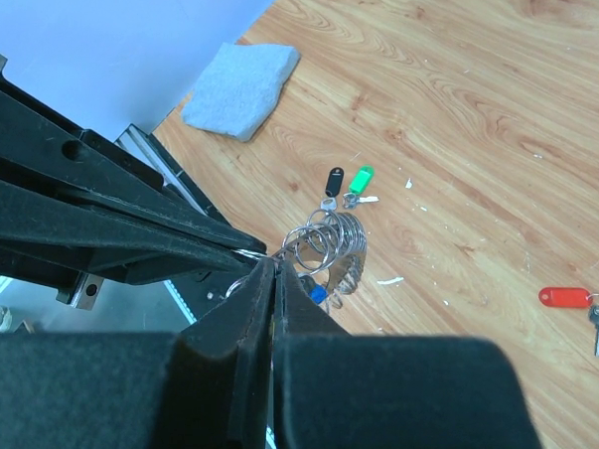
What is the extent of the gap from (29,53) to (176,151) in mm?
276

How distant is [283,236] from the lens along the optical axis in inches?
23.12

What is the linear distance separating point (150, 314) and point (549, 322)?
561mm

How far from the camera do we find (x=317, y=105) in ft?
2.105

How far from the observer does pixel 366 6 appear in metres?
0.673

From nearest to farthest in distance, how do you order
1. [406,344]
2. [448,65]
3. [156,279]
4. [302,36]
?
[406,344] → [156,279] → [448,65] → [302,36]

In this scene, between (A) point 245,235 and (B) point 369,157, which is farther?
(B) point 369,157

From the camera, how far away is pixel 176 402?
0.035 meters

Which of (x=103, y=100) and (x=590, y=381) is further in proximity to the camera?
(x=103, y=100)

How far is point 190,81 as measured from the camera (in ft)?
2.710

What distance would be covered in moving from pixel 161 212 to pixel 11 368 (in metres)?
0.120

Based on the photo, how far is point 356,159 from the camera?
58.3 centimetres

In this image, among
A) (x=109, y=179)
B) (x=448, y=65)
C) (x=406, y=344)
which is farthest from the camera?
(x=448, y=65)

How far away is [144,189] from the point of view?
14.7 cm

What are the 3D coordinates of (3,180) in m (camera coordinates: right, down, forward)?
(-0.105, -0.016, 0.133)

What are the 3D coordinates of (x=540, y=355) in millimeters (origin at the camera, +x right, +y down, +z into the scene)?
(261, 141, 420)

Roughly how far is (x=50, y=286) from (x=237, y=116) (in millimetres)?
540

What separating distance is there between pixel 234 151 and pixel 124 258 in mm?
537

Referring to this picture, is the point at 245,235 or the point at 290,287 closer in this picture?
the point at 290,287

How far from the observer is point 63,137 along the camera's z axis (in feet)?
0.453

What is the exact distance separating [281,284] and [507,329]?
41.6 cm

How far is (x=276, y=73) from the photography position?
0.667 metres

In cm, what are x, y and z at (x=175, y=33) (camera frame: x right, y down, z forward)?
(-24.3, -37.4, 74.2)
